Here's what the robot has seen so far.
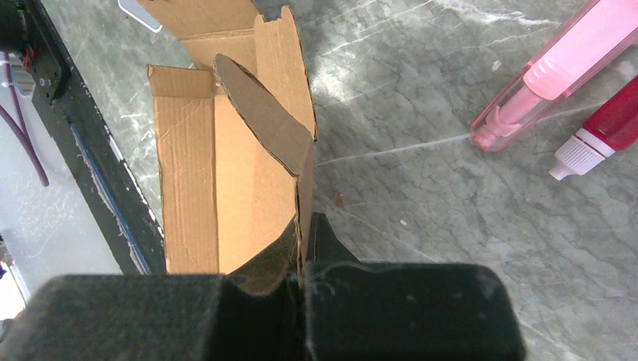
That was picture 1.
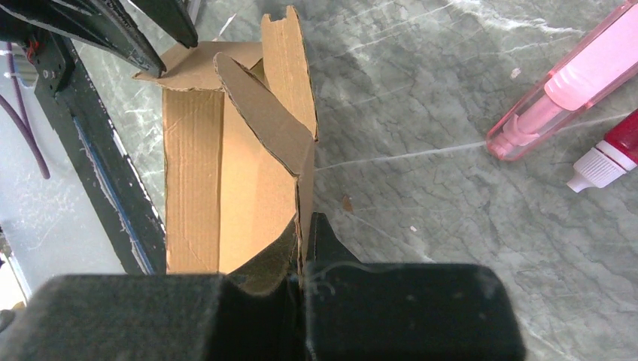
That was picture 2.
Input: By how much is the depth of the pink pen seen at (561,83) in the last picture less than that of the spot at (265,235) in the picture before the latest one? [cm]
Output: 12.9
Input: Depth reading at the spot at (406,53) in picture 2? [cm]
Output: 19.7
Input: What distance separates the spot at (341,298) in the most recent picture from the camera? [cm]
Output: 3.2
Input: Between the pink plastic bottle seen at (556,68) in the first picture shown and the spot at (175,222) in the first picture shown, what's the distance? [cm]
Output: 28.3
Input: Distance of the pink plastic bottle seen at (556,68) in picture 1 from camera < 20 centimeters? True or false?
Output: True
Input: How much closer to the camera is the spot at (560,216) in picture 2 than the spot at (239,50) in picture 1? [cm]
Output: 5.5
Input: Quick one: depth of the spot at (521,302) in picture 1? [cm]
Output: 19.1
